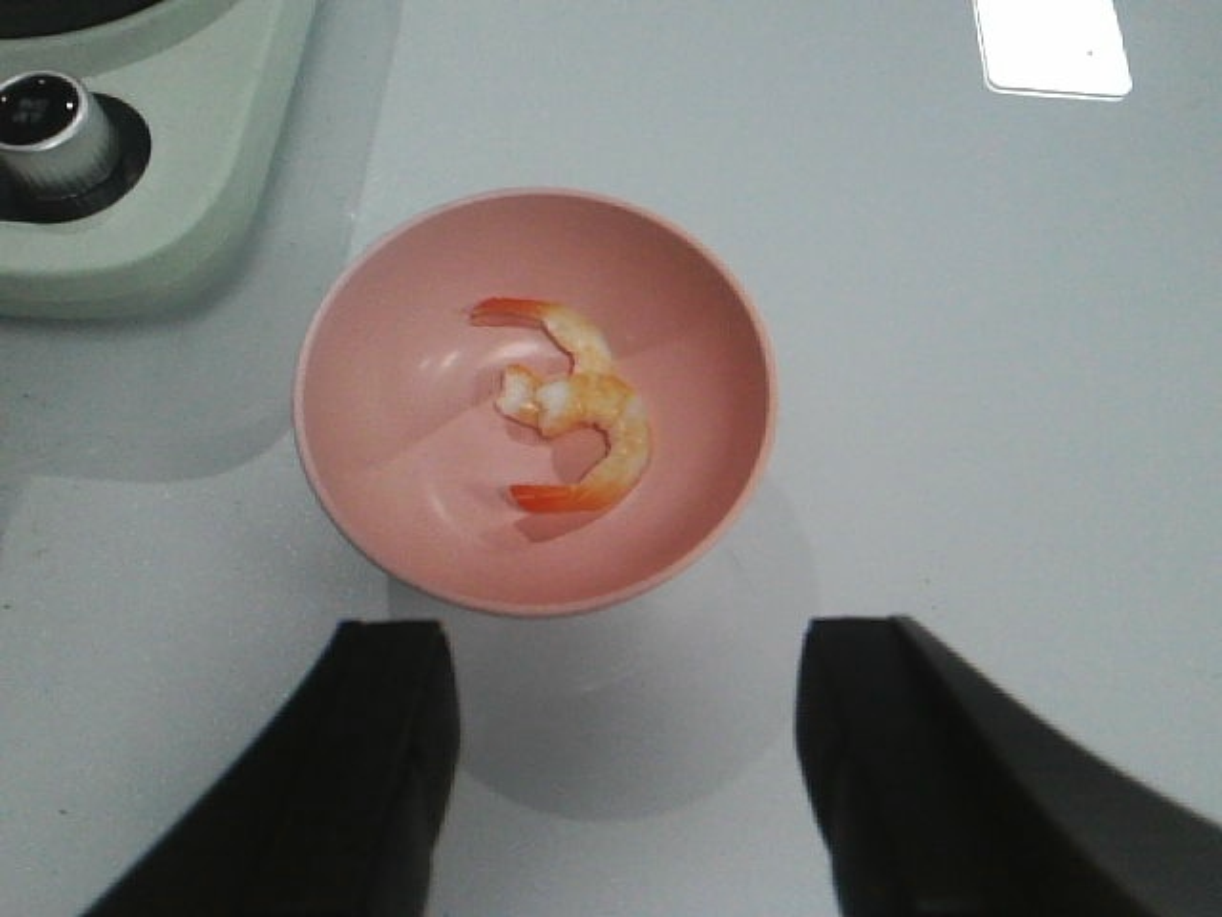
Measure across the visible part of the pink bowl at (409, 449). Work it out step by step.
Physical size ≈ 13.6 cm
Edges: (375, 561), (693, 242)
Size in pixels = √((693 − 375)² + (561 − 242)²) = 450 px
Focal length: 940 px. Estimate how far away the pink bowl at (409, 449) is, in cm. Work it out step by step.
Distance = focal length × physical size ÷ size in pixels = 940 × 13.6 ÷ 450 = 28.4 cm
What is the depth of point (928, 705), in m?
0.092
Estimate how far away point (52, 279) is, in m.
0.280
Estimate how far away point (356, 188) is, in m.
0.370
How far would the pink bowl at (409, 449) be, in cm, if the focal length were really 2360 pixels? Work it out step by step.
Distance = focal length × physical size ÷ size in pixels = 2360 × 13.6 ÷ 450 = 71.3 cm
